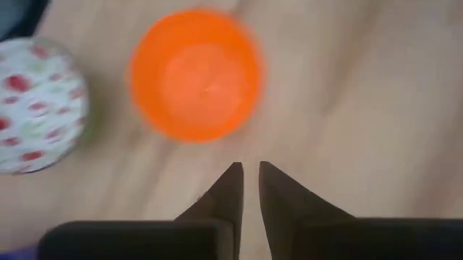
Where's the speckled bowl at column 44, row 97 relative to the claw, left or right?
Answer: Left.
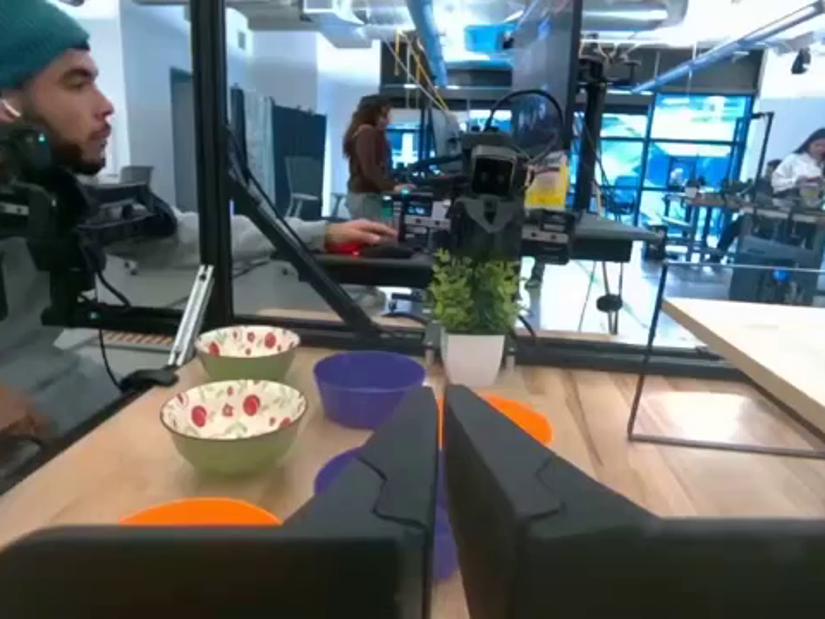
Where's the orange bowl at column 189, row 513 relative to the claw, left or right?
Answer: Left.
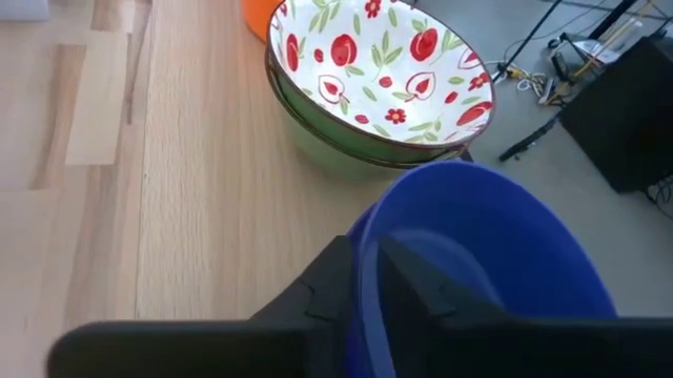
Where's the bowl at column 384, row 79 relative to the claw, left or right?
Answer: Right.
